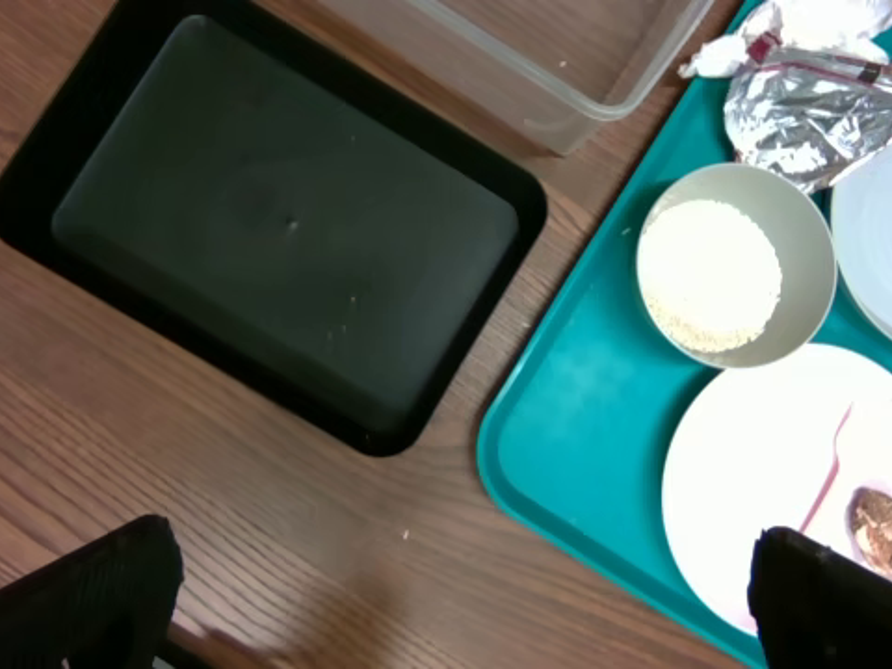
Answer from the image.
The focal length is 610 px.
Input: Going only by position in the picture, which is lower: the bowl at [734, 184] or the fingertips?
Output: the fingertips
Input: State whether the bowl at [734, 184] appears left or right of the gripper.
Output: right
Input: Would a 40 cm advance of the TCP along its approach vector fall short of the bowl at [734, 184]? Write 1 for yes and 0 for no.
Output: 0
